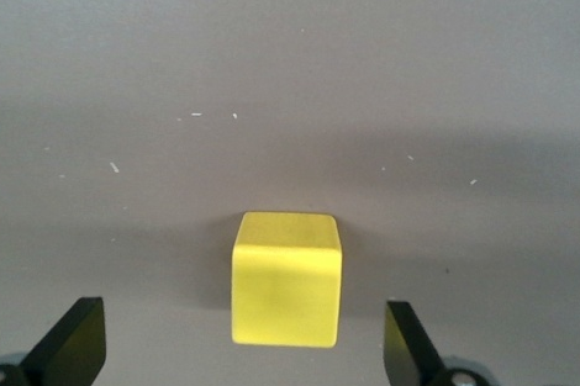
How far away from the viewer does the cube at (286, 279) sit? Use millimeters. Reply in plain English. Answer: The cube at (286, 279) appears at a camera distance of 216mm.
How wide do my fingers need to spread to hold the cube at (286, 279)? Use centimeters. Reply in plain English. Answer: The real width of the cube at (286, 279) is roughly 5.0cm.
